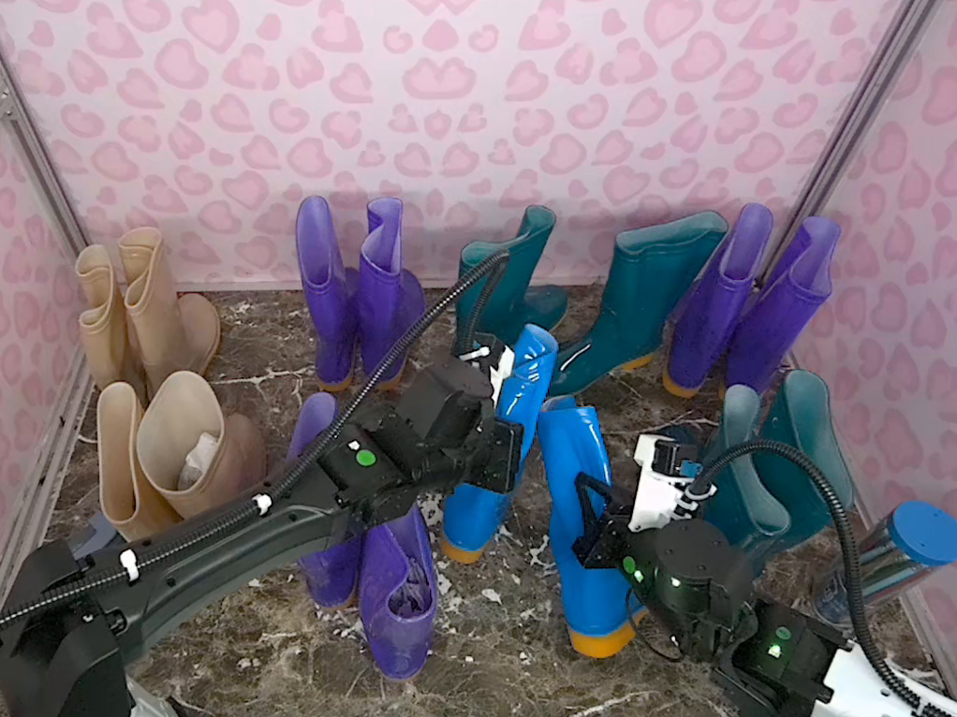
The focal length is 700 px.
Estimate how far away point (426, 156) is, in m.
1.088
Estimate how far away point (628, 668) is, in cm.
83.1
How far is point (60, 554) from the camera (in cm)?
44.6
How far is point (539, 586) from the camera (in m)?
0.892
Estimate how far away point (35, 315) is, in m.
1.083
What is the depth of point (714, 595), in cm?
55.5
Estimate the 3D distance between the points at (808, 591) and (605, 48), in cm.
75.4
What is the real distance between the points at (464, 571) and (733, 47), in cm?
79.2
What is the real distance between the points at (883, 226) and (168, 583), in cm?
105.0
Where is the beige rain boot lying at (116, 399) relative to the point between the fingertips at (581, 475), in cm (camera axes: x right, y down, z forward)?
-51.3, -8.2, 1.4
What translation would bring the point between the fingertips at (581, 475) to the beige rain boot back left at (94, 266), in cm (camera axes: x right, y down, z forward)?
-59.2, -24.3, 13.8
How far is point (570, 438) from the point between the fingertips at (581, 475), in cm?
4.6
